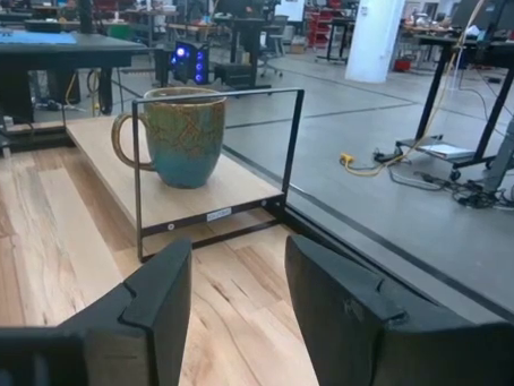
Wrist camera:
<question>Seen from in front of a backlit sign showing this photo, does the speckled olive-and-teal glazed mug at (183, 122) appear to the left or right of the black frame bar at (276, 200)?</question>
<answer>left</answer>
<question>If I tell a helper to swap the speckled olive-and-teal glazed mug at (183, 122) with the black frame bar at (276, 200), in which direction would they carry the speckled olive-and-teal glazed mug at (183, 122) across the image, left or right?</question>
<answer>right</answer>
